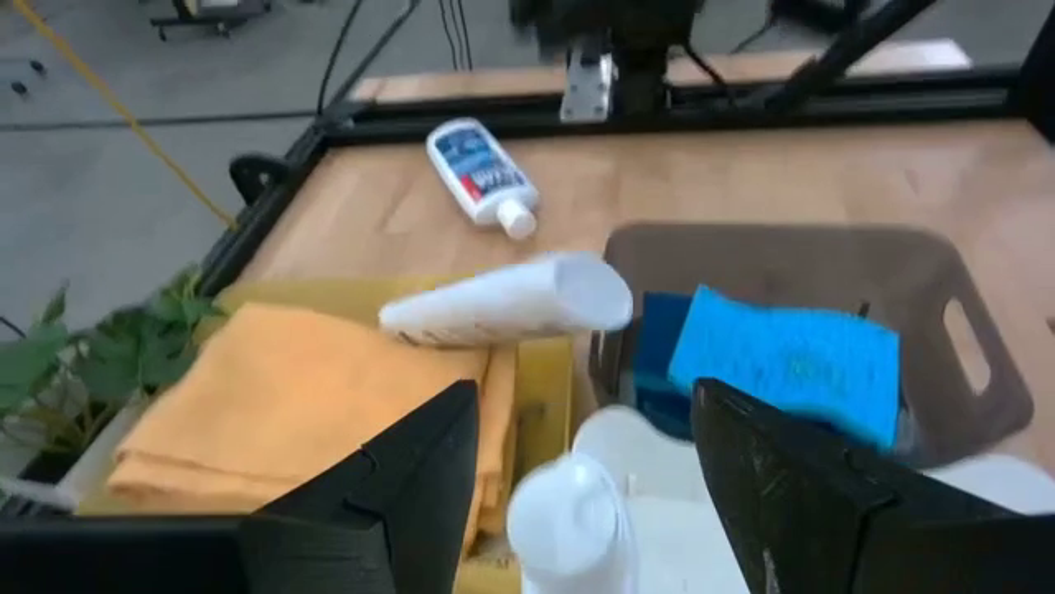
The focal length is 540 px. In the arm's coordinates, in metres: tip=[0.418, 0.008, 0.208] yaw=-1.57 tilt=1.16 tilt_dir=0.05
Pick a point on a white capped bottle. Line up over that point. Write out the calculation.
White capped bottle: at (566, 512)
Going straight down, the gripper lands at: (586, 458)
Error right in the image: about -0.005 m
Error up in the image: about -0.013 m
Image right, in the arm's axes = (cos(yaw), sin(yaw)) = (cos(-1.57), sin(-1.57)) = (0.001, -1.000)
Image up, in the arm's axes = (-sin(yaw), cos(yaw)) = (1.000, 0.001)
Move = error right * image right + error up * image up = -0.005 * (0.001, -1.000) + (-0.013) * (1.000, 0.001) = (-0.013, 0.005) m
New position = tip + move = (0.418, 0.008) + (-0.013, 0.005) = (0.405, 0.013) m
Length of the move = sqrt((-0.013)^2 + 0.005^2) = 0.014 m
Lined up already (within 0.02 m)? 0.014 < 0.02, so yes
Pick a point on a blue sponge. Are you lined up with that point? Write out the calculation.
Blue sponge: at (792, 357)
Going straight down, the gripper lands at: (586, 458)
Error right in the image: about 0.105 m
Error up in the image: about 0.105 m
Image right, in the arm's axes = (cos(yaw), sin(yaw)) = (cos(-1.57), sin(-1.57)) = (0.001, -1.000)
Image up, in the arm's axes = (-sin(yaw), cos(yaw)) = (1.000, 0.001)
Move = error right * image right + error up * image up = 0.105 * (0.001, -1.000) + 0.105 * (1.000, 0.001) = (0.105, -0.105) m
New position = tip + move = (0.418, 0.008) + (0.105, -0.105) = (0.523, -0.097) m
Length of the move = sqrt(0.105^2 + (-0.105)^2) = 0.148 m
Lined up (within 0.02 m)? 0.148 >= 0.02, so no
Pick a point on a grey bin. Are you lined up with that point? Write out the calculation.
Grey bin: at (923, 282)
Going straight down, the gripper lands at: (586, 458)
Error right in the image: about 0.202 m
Error up in the image: about 0.163 m
Image right, in the arm's axes = (cos(yaw), sin(yaw)) = (cos(-1.57), sin(-1.57)) = (0.001, -1.000)
Image up, in the arm's axes = (-sin(yaw), cos(yaw)) = (1.000, 0.001)
Move = error right * image right + error up * image up = 0.202 * (0.001, -1.000) + 0.163 * (1.000, 0.001) = (0.163, -0.202) m
New position = tip + move = (0.418, 0.008) + (0.163, -0.202) = (0.581, -0.194) m
Length of the move = sqrt(0.163^2 + (-0.202)^2) = 0.260 m
Lined up (within 0.02 m)? 0.260 >= 0.02, so no
